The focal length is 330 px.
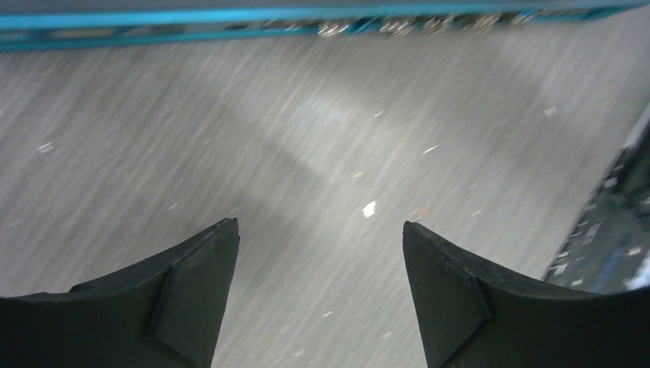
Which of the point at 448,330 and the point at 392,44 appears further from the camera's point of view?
the point at 392,44

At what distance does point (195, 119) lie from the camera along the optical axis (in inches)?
7.75

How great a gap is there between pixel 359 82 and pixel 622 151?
0.930 feet

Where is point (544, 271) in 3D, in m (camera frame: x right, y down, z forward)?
(0.206, 0.080, 0.307)

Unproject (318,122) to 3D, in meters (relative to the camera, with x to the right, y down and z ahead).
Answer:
(-0.004, -0.043, 0.221)

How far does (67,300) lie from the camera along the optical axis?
51mm

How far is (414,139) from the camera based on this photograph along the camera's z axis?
0.245 metres

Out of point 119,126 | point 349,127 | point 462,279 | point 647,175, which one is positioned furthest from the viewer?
point 647,175

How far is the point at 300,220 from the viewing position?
22.6 cm

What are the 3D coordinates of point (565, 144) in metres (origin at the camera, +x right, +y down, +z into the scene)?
(0.216, -0.037, 0.293)

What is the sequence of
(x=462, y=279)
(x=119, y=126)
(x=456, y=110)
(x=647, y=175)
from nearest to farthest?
1. (x=462, y=279)
2. (x=119, y=126)
3. (x=456, y=110)
4. (x=647, y=175)

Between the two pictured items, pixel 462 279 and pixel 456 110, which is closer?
pixel 462 279

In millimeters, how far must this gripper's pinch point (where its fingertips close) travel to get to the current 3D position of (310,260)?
90

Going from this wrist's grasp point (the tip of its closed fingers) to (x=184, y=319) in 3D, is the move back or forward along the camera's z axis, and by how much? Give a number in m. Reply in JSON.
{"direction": "back", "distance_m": 0.057}

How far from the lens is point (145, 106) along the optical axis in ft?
0.616

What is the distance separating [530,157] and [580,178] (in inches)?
2.66

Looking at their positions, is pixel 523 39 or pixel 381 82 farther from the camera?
pixel 523 39

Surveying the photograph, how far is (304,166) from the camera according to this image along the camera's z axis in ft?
0.727

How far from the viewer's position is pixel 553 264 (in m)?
0.310

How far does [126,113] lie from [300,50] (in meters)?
0.109

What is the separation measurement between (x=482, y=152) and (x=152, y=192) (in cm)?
24.2

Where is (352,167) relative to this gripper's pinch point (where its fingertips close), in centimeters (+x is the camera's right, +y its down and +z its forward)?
(2.2, -3.1, 8.3)

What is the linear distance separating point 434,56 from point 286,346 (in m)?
0.235

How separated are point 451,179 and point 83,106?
0.812 ft

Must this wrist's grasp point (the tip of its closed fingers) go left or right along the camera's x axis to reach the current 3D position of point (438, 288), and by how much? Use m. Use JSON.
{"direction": "right", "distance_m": 0.038}

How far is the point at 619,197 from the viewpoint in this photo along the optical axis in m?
0.318

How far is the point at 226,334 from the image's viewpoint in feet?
0.723
